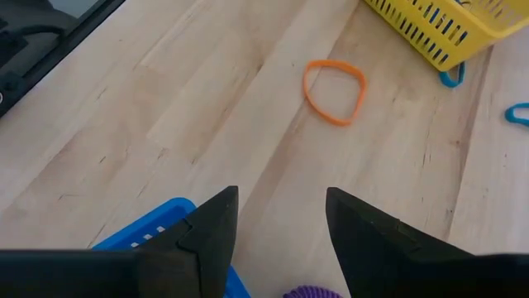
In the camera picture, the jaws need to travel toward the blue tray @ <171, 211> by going down.
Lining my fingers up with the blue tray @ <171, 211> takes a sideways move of 5.5 cm to the left.
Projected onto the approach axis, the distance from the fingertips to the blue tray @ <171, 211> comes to 1.6 cm.
